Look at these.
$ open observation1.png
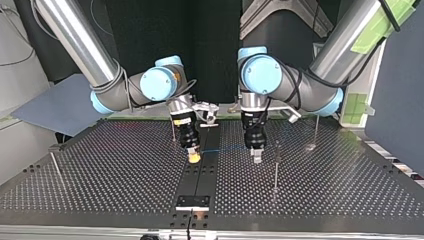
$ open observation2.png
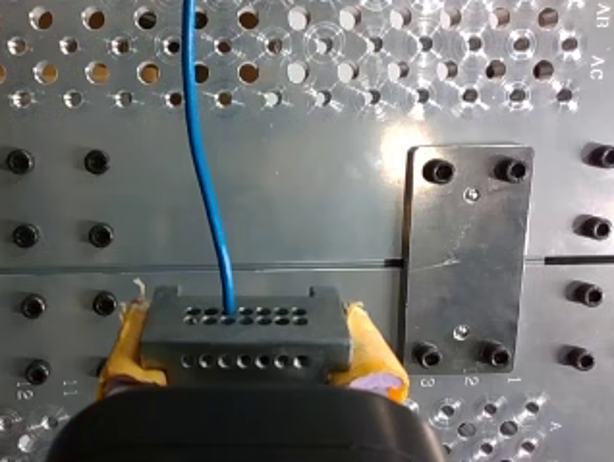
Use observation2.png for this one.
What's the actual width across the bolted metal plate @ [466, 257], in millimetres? 51 millimetres
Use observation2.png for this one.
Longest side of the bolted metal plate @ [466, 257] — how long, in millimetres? 100 millimetres
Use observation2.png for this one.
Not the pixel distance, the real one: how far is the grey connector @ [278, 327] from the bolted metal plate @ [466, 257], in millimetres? 162 millimetres
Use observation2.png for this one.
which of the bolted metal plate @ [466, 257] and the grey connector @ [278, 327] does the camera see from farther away The bolted metal plate
